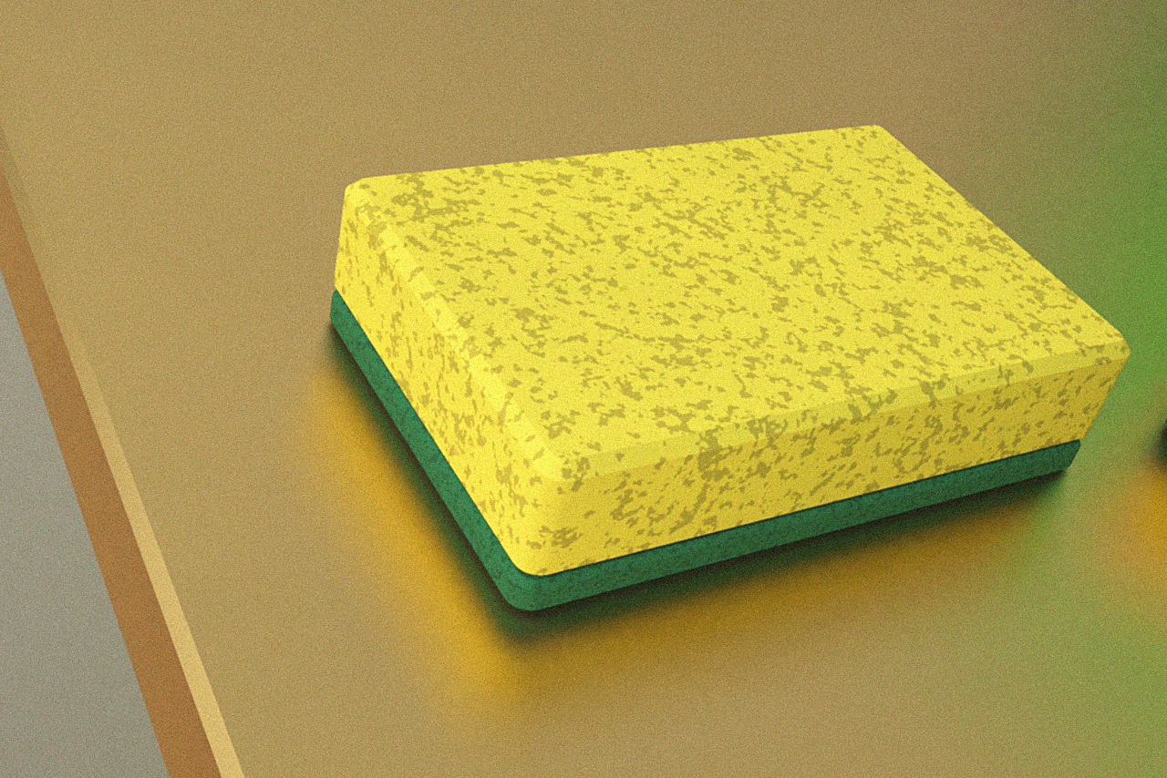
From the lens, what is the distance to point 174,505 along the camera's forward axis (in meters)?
0.214

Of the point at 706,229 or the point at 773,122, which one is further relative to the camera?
the point at 773,122

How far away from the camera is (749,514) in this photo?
22.2 centimetres

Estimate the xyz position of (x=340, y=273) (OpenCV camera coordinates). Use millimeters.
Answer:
(-39, -18, 245)

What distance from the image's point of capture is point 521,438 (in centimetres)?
20.0

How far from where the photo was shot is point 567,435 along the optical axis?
0.200 meters

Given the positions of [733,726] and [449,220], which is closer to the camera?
[733,726]

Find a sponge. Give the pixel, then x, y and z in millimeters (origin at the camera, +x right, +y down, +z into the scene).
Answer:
(706,350), at (18, -6, 221)

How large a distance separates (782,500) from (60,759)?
67.3 cm

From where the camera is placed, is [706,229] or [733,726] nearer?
[733,726]

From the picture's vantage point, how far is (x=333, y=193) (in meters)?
0.283

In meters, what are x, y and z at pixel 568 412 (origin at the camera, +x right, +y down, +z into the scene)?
(-0.002, 0.003, 0.204)

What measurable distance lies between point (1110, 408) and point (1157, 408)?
1.0 cm

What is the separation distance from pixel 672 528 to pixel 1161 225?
0.591 feet

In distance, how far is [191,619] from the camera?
19.9 cm

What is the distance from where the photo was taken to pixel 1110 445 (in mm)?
271

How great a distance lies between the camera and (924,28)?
1.314 feet

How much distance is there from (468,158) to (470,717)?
138 mm
